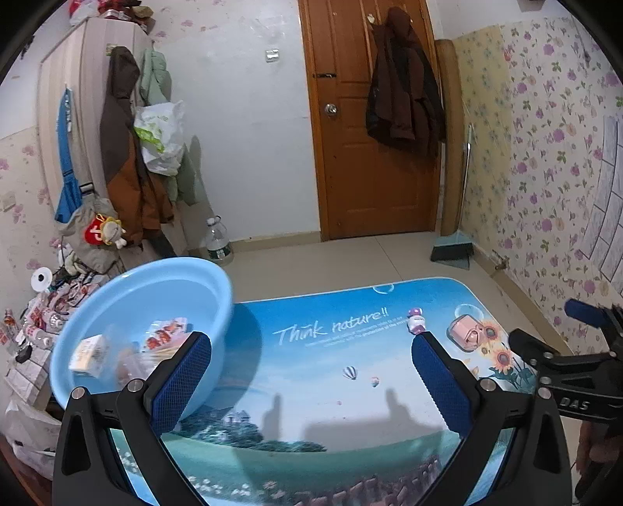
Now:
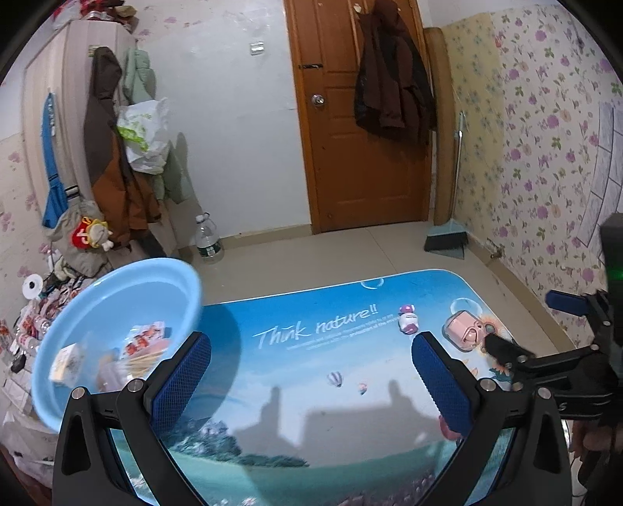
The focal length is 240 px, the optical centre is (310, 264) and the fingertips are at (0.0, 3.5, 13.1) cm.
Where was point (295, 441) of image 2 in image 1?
[314, 428]
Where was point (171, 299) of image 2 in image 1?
[196, 296]
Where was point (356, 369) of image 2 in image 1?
[368, 366]
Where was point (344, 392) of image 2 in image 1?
[358, 385]
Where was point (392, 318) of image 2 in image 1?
[401, 320]
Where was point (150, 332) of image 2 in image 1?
[171, 328]
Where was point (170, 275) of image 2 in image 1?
[196, 273]
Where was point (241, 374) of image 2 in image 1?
[262, 368]
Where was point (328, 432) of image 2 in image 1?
[344, 420]
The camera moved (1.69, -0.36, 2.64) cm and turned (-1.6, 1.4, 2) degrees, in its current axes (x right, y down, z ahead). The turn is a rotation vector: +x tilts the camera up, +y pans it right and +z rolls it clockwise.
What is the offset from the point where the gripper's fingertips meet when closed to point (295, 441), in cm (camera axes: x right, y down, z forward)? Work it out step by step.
In image 1: (314, 428)
Lens distortion: too large to triangulate
Depth by eye ≈ 16.5 cm
Right of the camera ≈ -1.3 cm
Down from the camera ≈ 15.3 cm
From the fingertips = (right, down, depth) - fingertips = (-1.3, 15.3, 16.5) - (0.0, 3.5, 13.1) = (-1.3, 11.8, 3.4) cm
If I closed now, would that point be between the fingertips? no
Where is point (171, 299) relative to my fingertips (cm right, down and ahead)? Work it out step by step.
In image 1: (196, 296)
Lens distortion: too large to triangulate
Depth by eye ≈ 26.7 cm
Right of the camera ≈ -17.8 cm
Down from the camera ≈ 4.6 cm
From the fingertips = (right, down, depth) - fingertips = (-17.8, 4.6, 26.7) - (0.0, 3.5, 13.1) = (-17.8, 1.1, 13.6) cm
If I closed now, would that point be between the fingertips? no
